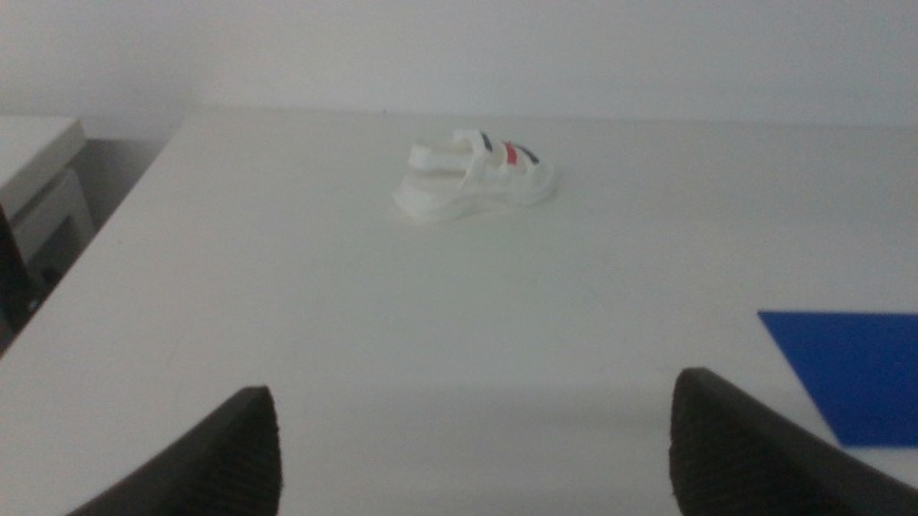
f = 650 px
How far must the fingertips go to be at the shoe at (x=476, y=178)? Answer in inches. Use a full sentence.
The straight-line distance between the gripper tips and the shoe at (x=476, y=178) is 13.9 inches.
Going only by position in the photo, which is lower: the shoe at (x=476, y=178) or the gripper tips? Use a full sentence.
The gripper tips are lower in the photo.
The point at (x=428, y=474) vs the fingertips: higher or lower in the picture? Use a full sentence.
The point at (x=428, y=474) is lower in the picture.
